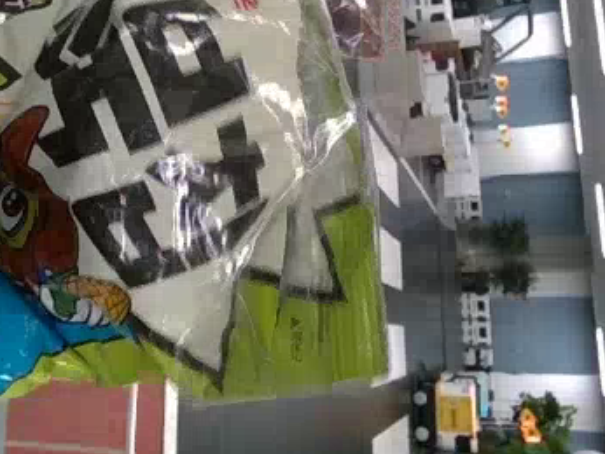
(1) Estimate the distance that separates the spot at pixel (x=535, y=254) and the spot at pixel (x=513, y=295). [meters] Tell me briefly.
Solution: ~0.5 meters
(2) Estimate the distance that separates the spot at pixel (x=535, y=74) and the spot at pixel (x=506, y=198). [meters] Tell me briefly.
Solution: ~1.5 meters
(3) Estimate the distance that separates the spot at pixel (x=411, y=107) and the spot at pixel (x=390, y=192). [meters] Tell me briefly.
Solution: ~0.9 meters
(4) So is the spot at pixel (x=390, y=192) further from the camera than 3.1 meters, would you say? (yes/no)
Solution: yes
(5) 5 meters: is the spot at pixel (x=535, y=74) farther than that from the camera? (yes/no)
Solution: yes
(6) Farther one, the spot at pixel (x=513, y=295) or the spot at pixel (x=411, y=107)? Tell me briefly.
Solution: The spot at pixel (x=513, y=295), I'd say.
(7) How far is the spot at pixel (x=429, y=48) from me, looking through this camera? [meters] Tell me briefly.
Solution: 7.3 meters or so.
